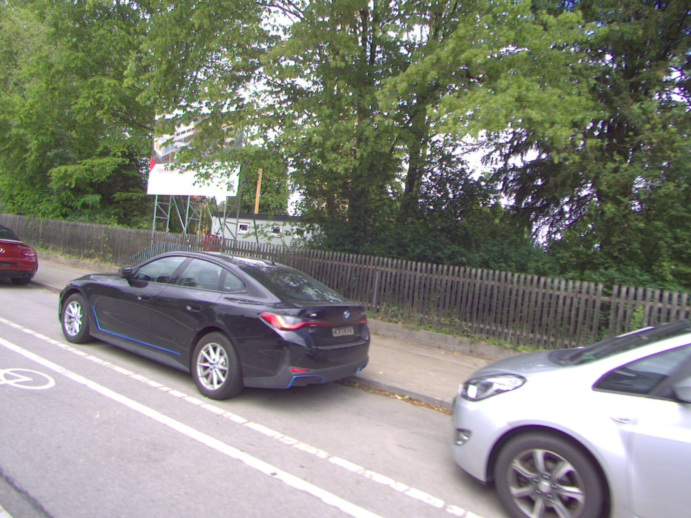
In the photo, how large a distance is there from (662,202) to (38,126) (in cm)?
1978

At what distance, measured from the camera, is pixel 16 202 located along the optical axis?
17.6 m

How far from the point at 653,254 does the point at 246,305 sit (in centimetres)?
783

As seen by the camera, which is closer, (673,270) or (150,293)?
(150,293)

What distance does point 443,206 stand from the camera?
27.9 feet

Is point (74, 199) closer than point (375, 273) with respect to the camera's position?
No

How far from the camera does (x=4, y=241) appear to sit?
1038 cm

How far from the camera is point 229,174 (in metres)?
11.6

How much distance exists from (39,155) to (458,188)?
642 inches

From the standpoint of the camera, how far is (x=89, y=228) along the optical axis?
1515 cm

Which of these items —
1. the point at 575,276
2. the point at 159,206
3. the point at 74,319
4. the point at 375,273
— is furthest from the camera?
the point at 159,206

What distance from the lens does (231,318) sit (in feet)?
14.0

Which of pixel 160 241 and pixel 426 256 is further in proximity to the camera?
pixel 160 241

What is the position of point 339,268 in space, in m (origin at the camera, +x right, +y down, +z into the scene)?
(-0.13, 0.21, 9.92)

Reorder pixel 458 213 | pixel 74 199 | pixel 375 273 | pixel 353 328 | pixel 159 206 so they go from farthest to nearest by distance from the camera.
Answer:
pixel 159 206, pixel 74 199, pixel 458 213, pixel 375 273, pixel 353 328

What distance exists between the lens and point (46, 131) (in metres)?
18.7

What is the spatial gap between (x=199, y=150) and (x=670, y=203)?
29.2 ft

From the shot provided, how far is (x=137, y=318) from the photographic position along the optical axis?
5.19m

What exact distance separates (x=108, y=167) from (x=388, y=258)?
1272 centimetres

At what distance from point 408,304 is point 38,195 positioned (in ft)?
55.5

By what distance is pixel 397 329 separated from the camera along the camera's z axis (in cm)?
816

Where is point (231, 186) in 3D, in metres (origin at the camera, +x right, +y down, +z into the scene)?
(-3.11, -1.91, 11.88)

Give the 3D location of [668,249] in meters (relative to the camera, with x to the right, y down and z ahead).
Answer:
(5.05, -0.15, 6.47)
